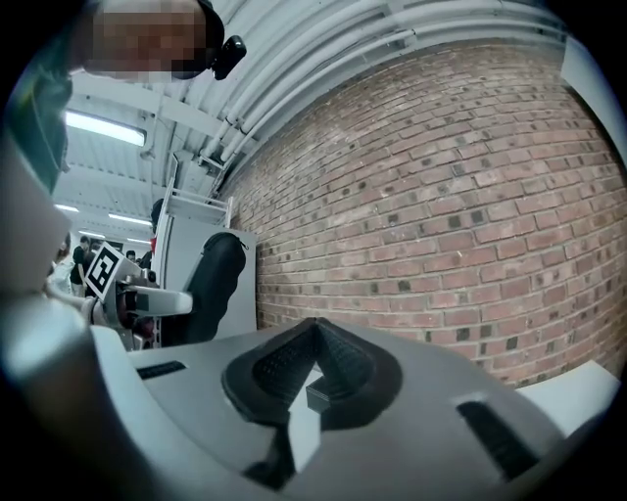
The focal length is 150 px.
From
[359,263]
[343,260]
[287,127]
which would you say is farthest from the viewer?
[287,127]

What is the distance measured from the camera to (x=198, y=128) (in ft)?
3.475

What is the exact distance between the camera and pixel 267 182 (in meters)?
1.073

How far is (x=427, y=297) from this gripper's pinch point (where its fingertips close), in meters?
0.472

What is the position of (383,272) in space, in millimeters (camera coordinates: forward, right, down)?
(492, 240, 89)

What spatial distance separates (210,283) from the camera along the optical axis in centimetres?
15.6

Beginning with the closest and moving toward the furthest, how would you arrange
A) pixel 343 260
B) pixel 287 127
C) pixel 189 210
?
1. pixel 343 260
2. pixel 287 127
3. pixel 189 210

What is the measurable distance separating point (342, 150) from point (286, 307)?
34.70 inches

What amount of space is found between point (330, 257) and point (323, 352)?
548 millimetres

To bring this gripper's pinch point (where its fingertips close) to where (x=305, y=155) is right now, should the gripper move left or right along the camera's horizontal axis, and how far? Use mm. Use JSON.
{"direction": "left", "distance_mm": 58}

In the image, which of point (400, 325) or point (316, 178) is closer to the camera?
point (400, 325)

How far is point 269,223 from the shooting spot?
3.162ft

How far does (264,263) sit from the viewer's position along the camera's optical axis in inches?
37.32

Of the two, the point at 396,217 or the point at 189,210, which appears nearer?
the point at 396,217

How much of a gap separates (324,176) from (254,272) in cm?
69.1

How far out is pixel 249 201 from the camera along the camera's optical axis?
123.8 centimetres

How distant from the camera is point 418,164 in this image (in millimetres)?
442

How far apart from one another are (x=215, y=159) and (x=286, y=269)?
1677 millimetres

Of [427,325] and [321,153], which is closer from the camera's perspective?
[427,325]

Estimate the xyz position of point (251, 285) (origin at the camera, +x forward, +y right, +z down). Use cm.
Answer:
(84.1, -38.9, 23.0)

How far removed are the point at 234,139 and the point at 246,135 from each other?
13.3 cm

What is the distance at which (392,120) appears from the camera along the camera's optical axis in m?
0.510

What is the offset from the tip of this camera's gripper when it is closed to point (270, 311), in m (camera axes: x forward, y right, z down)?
(0.743, -0.268, 0.344)

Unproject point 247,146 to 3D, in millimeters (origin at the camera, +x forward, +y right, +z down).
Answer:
(1481, -816, -1211)

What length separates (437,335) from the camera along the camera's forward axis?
348 mm

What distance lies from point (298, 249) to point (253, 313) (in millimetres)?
486

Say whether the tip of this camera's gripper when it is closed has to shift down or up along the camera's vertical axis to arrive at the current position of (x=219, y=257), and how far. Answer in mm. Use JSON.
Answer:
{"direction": "up", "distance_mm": 40}
